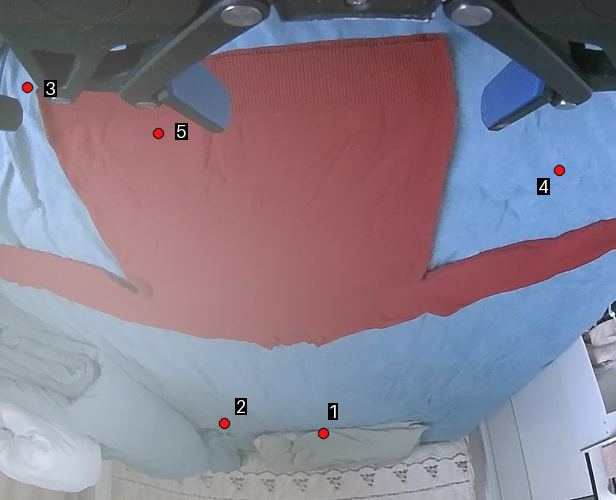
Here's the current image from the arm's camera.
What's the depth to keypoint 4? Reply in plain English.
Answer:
The estimated depth of keypoint 4 from the camera is 15.4 inches.
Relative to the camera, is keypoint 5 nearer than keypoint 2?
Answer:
yes
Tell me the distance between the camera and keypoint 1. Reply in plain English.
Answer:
As far as I can tell, keypoint 1 is 53.0 inches from the camera.
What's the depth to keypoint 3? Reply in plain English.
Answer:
Seen from the camera, keypoint 3 lies at a depth of 12.1 inches.
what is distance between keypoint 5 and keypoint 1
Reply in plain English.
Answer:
A straight line from keypoint 5 to keypoint 1 would be 50.3 inches long.
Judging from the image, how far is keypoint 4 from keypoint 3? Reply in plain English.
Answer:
As the crow flies, keypoint 4 to keypoint 3 is 24.3 inches.
